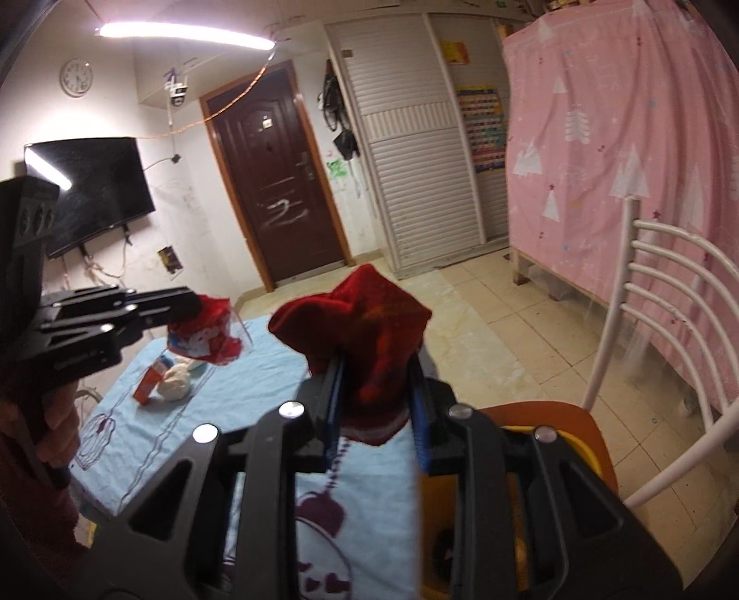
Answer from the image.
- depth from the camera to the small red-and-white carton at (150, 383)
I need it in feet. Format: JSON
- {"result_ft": 1.0}
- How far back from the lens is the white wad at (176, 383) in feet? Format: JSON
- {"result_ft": 1.0}
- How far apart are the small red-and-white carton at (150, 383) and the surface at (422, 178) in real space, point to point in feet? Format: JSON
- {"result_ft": 6.2}
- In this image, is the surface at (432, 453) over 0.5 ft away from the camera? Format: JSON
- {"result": false}
